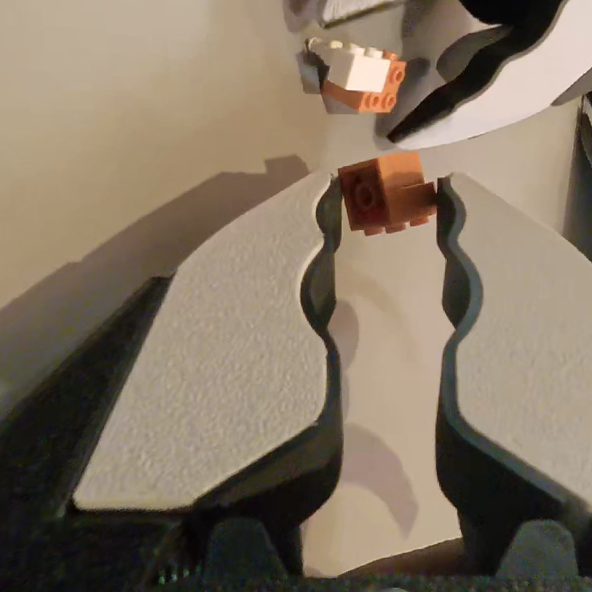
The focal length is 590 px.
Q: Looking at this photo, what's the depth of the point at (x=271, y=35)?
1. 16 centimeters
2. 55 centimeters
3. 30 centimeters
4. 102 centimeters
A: 1.
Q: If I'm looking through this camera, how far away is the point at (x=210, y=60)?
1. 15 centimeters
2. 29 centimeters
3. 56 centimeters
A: 1.
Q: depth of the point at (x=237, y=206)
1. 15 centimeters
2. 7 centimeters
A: 1.
